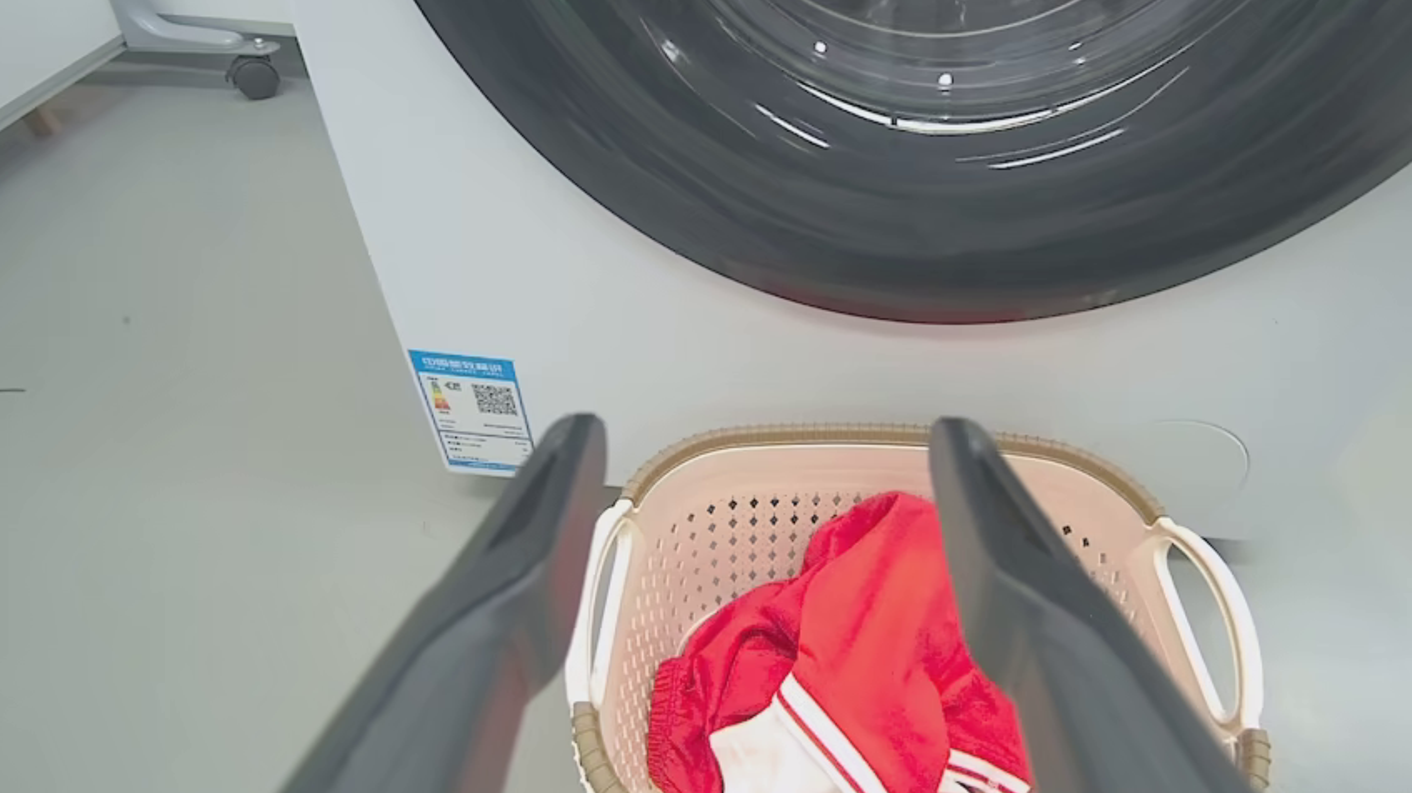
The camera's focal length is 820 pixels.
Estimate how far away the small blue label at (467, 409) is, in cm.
55.5
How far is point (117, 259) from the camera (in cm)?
68.0
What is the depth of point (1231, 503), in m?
0.527
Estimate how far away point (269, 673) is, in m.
0.426
